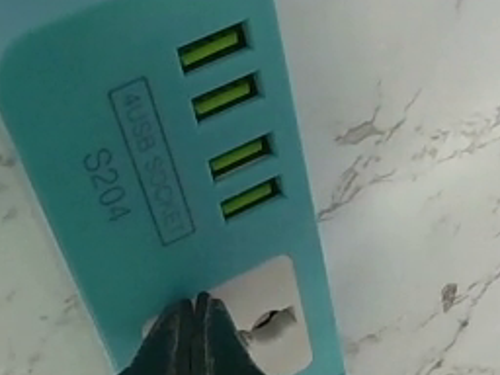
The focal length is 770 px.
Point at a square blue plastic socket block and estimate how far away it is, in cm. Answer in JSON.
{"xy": [124, 53], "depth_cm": 11.7}
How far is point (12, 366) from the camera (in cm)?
17.7
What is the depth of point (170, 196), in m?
0.134
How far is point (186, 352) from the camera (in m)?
0.117
